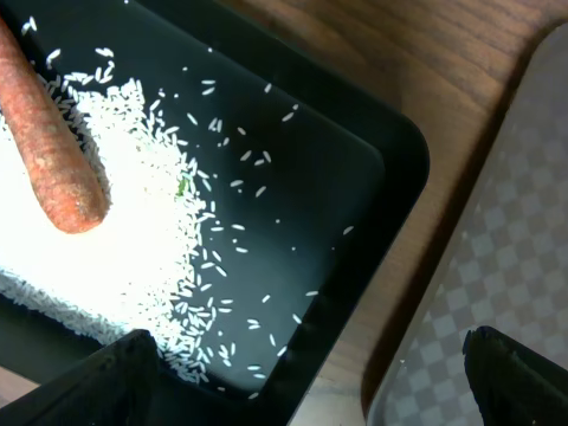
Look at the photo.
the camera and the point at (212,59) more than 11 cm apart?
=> yes
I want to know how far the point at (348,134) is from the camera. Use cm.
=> roughly 21.5 cm
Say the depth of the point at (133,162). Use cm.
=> roughly 21.0 cm
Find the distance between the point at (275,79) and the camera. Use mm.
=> roughly 209 mm
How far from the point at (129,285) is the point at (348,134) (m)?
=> roughly 0.146 m
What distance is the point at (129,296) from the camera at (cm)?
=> roughly 21.3 cm
